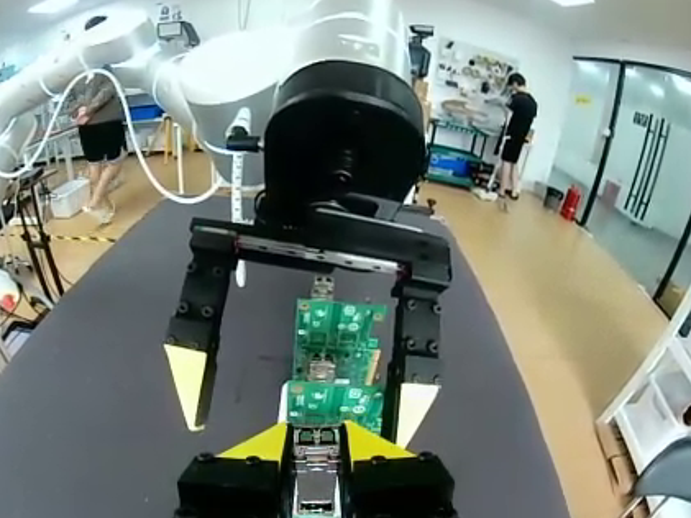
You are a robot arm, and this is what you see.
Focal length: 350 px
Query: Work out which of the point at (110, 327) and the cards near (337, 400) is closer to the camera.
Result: cards near (337, 400)
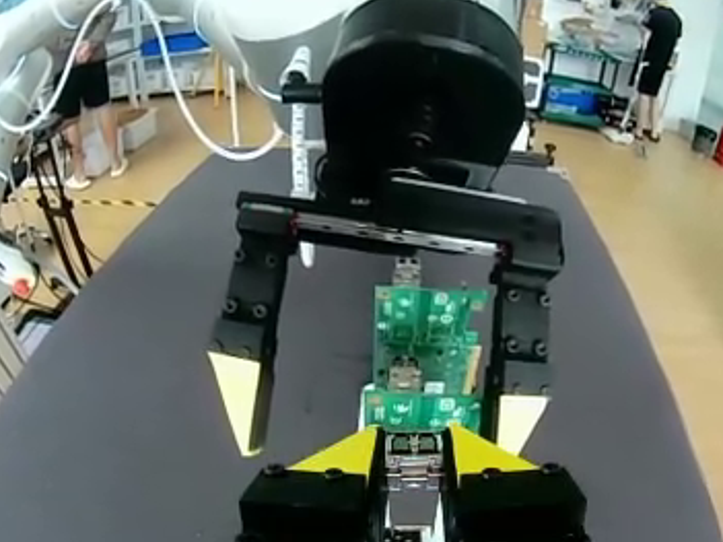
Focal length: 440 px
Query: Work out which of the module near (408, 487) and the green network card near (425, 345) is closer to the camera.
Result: module
